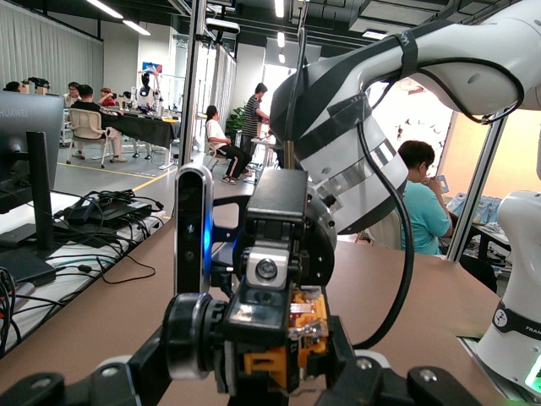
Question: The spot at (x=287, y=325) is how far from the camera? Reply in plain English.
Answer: It's roughly 0.116 m from the lens.

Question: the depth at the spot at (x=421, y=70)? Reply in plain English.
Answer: I'd say 0.400 m.

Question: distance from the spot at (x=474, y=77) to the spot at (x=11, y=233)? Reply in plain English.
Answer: Around 1.171 m.

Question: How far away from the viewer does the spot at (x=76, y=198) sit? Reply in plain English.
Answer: Roughly 1.349 m from the viewpoint.

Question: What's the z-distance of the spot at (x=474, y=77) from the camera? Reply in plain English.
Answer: Estimated at 0.397 m.

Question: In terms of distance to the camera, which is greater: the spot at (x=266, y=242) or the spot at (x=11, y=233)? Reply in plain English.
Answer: The spot at (x=11, y=233) is the more distant one.

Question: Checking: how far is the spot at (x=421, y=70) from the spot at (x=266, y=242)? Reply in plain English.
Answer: Looks like 0.364 m.

